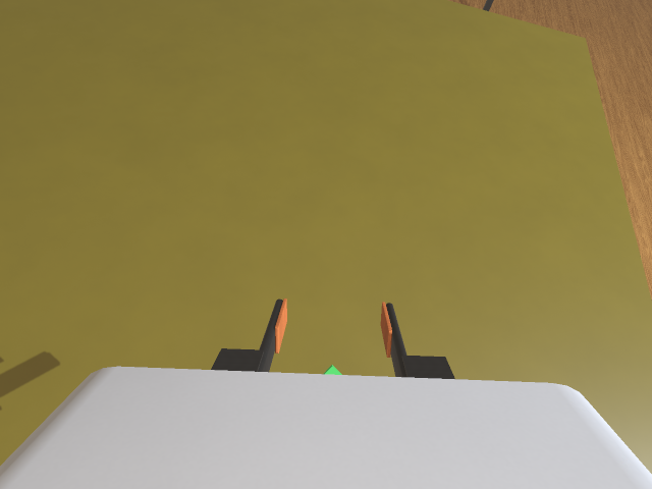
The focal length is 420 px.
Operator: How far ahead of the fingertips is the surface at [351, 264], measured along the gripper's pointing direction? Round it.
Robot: Roughly 21 cm
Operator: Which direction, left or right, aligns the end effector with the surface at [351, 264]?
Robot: Right
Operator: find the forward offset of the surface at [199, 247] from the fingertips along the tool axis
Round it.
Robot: Roughly 19 cm
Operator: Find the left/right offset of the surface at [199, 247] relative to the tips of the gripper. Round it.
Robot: Left by 12 cm
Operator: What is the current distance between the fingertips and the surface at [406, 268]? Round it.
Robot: Roughly 23 cm
